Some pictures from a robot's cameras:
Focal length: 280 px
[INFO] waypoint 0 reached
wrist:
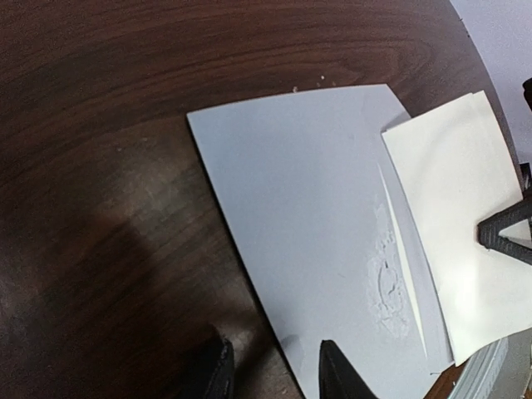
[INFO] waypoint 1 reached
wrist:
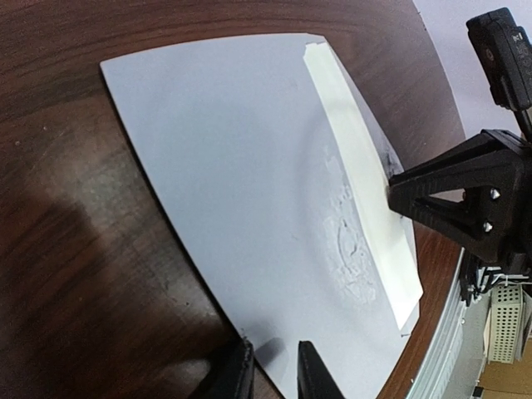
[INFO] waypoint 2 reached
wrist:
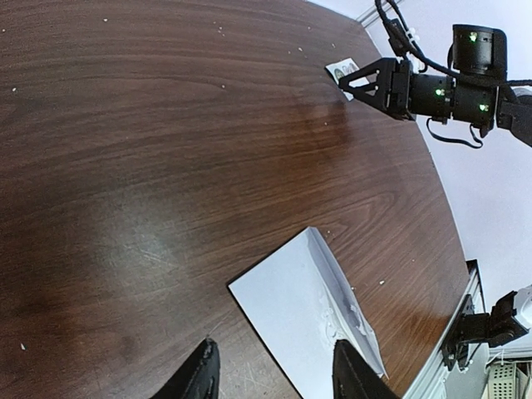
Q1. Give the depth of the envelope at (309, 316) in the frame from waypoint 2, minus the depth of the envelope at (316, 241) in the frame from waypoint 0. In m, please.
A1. 0.14

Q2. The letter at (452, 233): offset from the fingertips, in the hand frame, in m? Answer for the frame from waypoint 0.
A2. 0.12 right, 0.01 up, 0.08 forward

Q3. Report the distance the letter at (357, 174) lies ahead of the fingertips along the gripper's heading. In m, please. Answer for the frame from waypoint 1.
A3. 0.08

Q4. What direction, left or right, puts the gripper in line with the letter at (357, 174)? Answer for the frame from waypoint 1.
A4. right

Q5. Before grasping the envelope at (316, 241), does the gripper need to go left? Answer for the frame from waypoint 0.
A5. no

